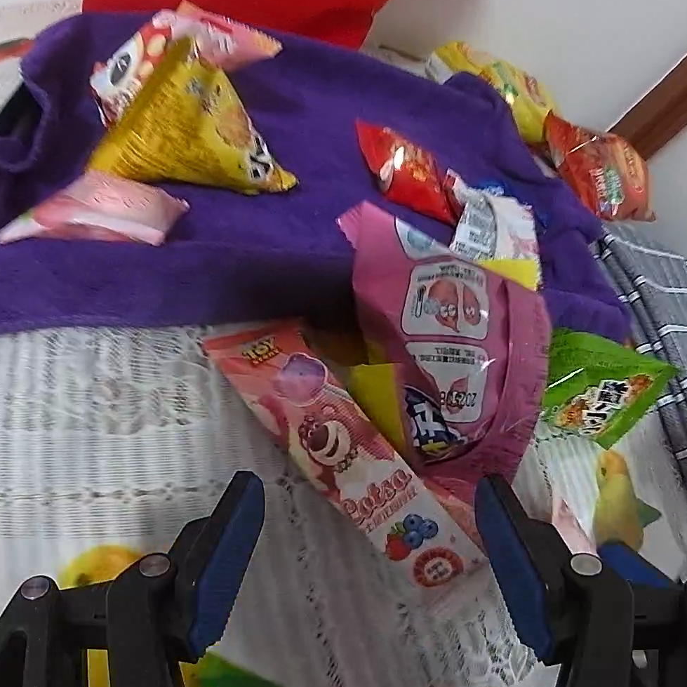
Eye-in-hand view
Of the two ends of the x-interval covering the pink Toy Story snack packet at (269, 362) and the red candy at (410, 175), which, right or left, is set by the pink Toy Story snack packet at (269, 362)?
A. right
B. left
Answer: B.
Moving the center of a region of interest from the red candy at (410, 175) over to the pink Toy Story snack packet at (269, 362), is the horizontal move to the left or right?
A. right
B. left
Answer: B.
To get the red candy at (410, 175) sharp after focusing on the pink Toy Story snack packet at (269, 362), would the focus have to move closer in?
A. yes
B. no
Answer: B.
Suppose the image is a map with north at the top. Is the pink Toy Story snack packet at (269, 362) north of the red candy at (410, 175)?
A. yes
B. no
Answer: B.
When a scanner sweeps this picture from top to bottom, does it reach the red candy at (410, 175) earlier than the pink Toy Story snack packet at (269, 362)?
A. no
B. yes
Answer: B.
